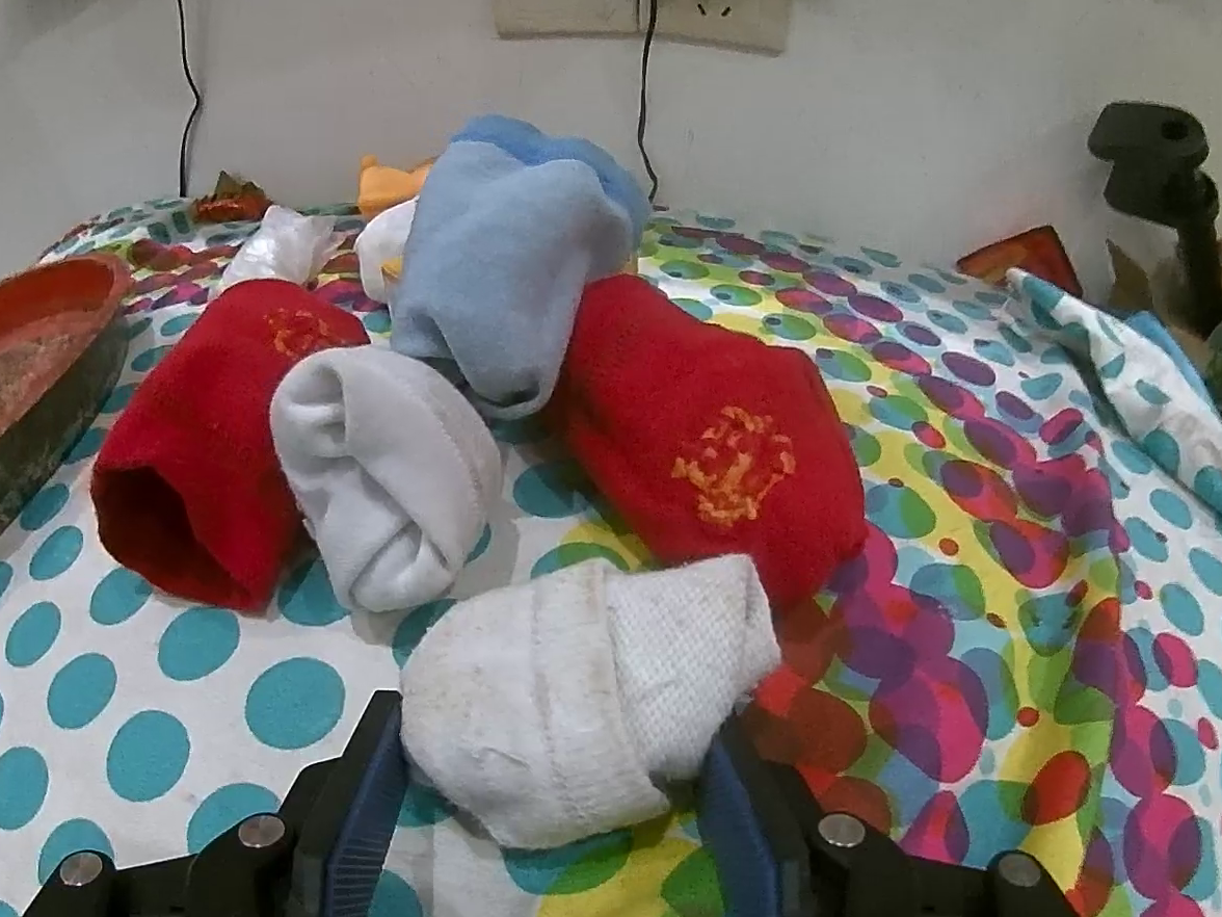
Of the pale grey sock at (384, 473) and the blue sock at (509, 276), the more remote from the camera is the blue sock.
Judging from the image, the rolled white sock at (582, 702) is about 0.069 meters long.
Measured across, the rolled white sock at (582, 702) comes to 0.048 meters.
